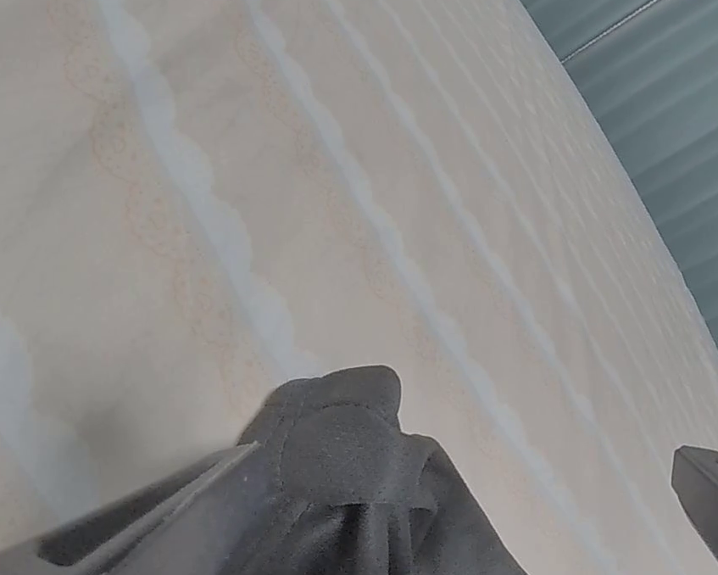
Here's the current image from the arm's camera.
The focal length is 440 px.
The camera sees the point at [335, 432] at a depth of thirteen centimetres.
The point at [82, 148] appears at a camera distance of twelve centimetres.
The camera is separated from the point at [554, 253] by thirty-two centimetres.
